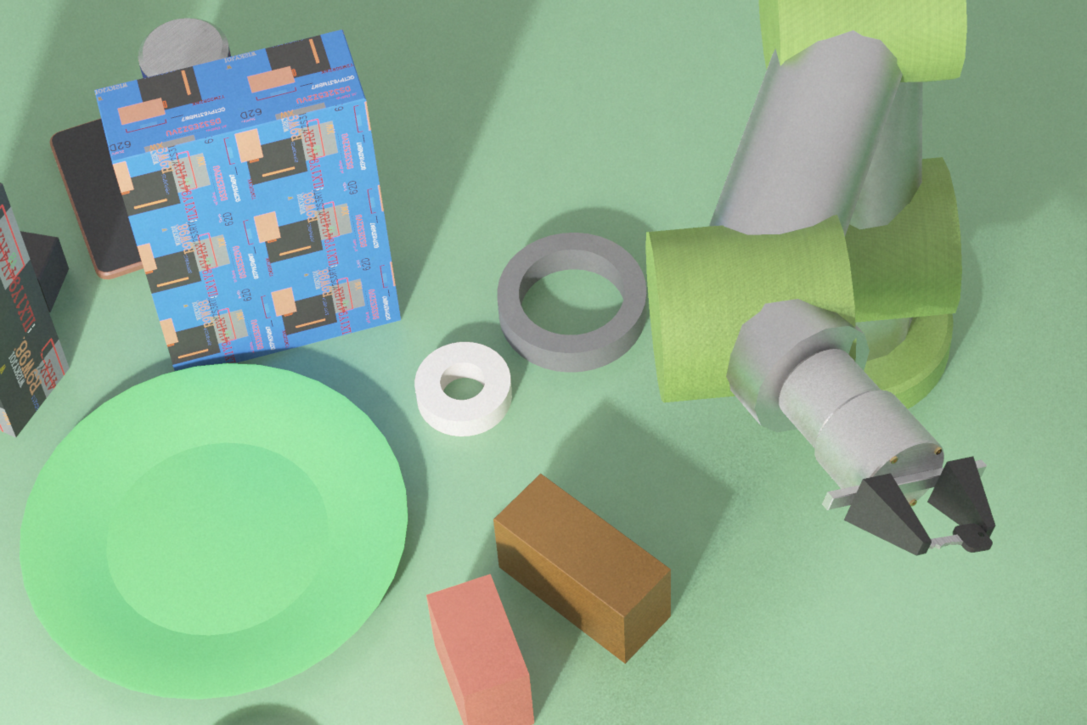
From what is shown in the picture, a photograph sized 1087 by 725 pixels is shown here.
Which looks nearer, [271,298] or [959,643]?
[959,643]

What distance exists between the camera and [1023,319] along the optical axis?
5.696 ft

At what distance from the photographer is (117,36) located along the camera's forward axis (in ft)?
6.332

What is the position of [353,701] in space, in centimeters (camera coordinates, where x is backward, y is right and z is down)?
(-158.7, -12.4, 22.2)

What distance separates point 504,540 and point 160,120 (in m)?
0.352

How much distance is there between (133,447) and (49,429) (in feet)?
0.226

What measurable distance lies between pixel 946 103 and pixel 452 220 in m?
0.390

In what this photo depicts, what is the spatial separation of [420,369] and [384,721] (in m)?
0.265

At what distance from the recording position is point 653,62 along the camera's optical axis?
1.890 m

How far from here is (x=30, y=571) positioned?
163.0 centimetres

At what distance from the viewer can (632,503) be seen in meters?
1.663

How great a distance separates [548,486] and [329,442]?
0.178 metres

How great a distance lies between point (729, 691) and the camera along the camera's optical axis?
157.9 cm

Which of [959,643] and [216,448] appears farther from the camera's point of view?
[216,448]

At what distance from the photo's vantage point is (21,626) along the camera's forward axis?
1.629 m

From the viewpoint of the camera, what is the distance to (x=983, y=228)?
178.4 centimetres

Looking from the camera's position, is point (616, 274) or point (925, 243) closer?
point (925, 243)

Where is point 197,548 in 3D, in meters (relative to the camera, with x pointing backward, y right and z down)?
(-1.653, -0.236, 0.127)

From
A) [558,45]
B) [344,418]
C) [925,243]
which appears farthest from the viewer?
[558,45]

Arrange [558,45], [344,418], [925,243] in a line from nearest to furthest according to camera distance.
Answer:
[925,243]
[344,418]
[558,45]

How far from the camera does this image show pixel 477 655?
152.4 centimetres

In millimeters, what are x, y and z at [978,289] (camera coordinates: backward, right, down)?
(-1753, 315, -52)

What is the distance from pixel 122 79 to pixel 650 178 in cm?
42.7
